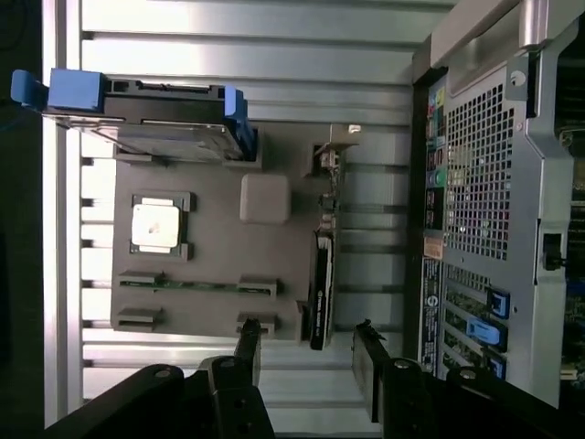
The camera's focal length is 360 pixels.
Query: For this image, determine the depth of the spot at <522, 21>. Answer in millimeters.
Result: 196 millimeters
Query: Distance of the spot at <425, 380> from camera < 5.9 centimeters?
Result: Nope
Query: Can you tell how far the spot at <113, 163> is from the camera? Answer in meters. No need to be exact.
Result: 0.35 meters
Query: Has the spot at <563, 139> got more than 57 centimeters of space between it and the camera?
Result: Nope
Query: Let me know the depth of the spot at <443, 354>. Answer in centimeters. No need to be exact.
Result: 33 centimeters
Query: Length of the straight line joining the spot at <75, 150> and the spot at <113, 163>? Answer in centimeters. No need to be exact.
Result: 4 centimeters
